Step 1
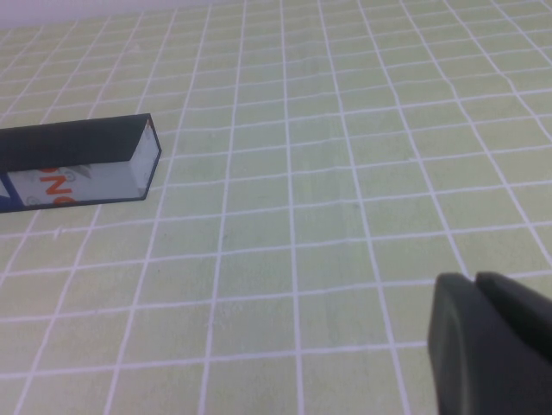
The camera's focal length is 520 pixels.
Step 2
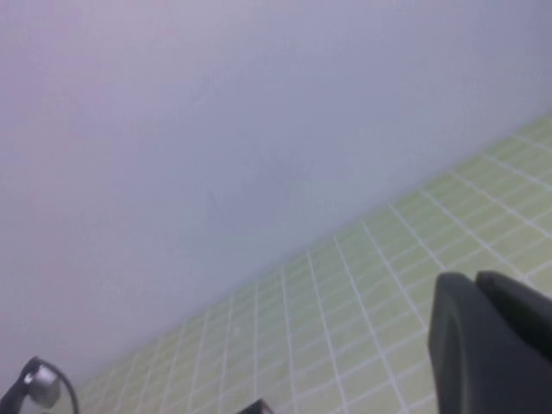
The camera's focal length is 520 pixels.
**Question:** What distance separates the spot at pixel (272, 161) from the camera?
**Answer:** Roughly 760 millimeters.

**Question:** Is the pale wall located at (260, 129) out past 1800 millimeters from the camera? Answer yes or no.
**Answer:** No.

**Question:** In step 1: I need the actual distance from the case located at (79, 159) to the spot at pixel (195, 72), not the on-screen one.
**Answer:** Roughly 222 millimeters.

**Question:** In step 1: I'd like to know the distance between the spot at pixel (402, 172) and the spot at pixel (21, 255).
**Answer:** Roughly 283 millimeters.

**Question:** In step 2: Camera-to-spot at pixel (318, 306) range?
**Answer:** Roughly 649 millimeters.

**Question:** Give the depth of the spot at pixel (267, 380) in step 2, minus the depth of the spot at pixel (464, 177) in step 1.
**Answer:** 197 millimeters.

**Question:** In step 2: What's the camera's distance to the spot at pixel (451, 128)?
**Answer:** Roughly 741 millimeters.

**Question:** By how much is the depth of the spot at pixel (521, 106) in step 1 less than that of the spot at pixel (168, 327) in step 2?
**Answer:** 423 millimeters.

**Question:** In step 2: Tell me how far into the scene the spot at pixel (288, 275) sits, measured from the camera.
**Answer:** Roughly 780 millimeters.

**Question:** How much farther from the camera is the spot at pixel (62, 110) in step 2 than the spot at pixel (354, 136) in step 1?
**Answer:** 285 millimeters.

